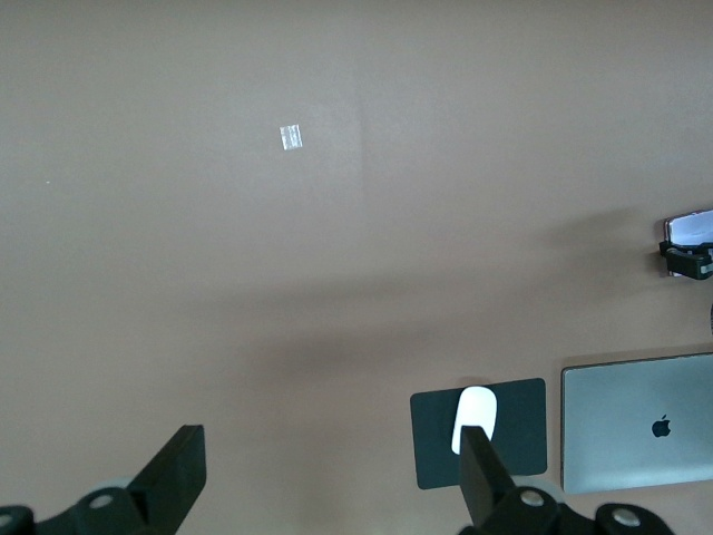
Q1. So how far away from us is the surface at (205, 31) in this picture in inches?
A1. 21.3 inches

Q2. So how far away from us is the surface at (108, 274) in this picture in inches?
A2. 23.2 inches

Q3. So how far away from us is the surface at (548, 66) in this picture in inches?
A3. 22.5 inches

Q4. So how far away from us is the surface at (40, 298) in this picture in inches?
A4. 23.3 inches

